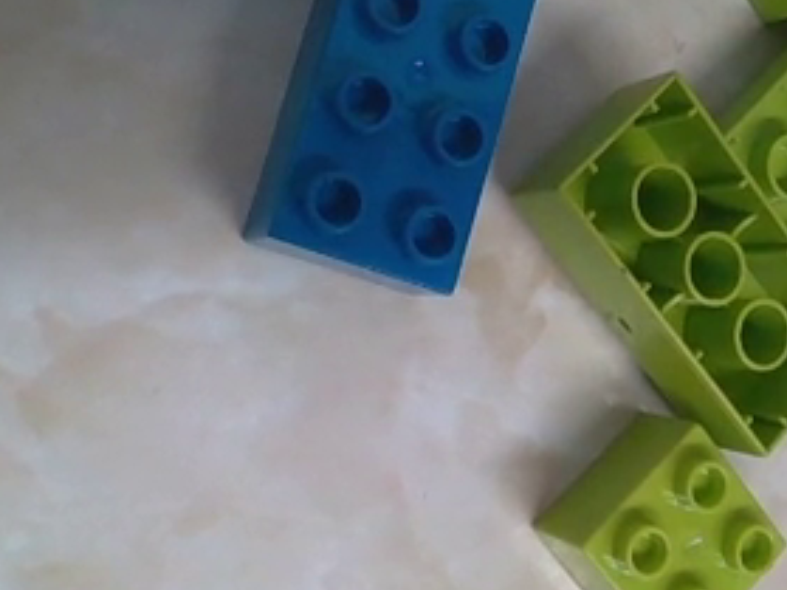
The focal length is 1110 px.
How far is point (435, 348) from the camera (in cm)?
19.8
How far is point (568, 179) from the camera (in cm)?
18.2
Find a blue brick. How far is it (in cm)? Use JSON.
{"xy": [401, 77], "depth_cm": 17.5}
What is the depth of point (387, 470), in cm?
19.5
